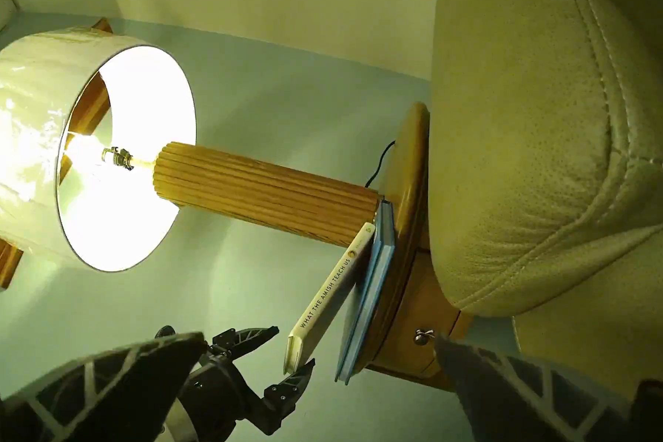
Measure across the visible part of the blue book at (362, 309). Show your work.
Real size: about 23.3 cm
Opposite edges: (342, 381), (392, 208)
Apparent size = sqrt((392 - 342)^2 + (381 - 208)^2) = 180 px
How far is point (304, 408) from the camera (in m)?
0.859
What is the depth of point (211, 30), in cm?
136.4
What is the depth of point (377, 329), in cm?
45.4
